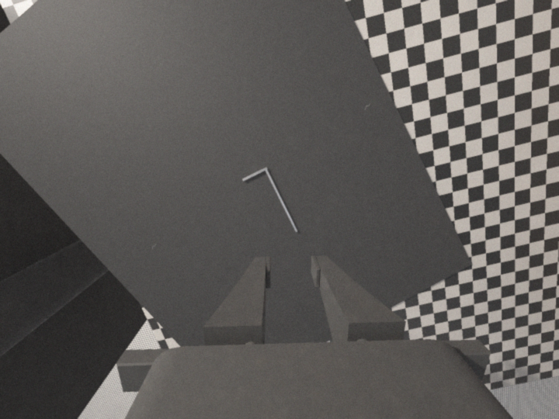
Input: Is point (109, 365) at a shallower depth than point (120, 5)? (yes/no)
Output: no
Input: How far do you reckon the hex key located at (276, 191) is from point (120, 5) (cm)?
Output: 23.1
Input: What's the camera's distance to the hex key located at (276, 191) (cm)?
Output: 28.9
